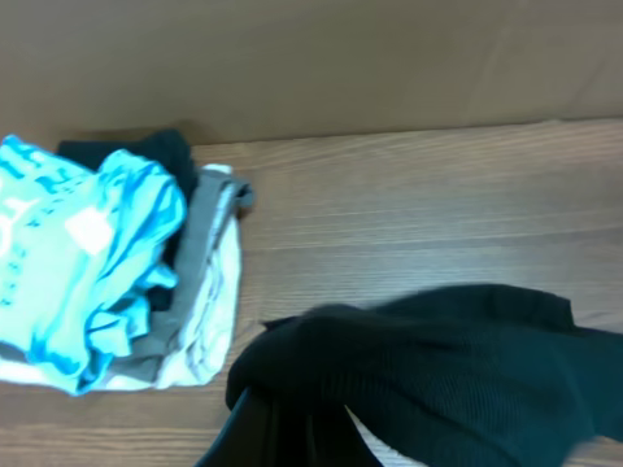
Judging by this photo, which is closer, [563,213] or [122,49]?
[122,49]

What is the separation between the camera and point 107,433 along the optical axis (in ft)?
1.558

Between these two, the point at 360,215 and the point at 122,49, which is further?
the point at 360,215

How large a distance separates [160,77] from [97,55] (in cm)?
6.7

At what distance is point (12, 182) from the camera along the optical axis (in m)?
0.400

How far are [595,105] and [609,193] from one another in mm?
120

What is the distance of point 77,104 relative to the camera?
51.3 cm

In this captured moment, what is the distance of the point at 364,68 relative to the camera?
0.478m

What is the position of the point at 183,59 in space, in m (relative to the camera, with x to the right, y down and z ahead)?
(-0.139, -0.189, 0.451)

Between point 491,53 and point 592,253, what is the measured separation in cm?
26.4

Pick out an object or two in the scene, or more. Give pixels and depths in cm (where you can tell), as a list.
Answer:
- light blue shirt [60, 253]: 35.8 cm
- fabric [488, 376]
- cardboard wall [306, 65]: 47.0 cm

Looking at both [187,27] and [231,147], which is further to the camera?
[231,147]

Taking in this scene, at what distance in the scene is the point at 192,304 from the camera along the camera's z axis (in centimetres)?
45.3

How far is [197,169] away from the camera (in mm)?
479

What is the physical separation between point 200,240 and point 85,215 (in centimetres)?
12.3

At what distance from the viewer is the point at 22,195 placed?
0.390 metres

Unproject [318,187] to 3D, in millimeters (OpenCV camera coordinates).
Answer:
(9, -62, 571)

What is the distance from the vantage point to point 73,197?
383 mm
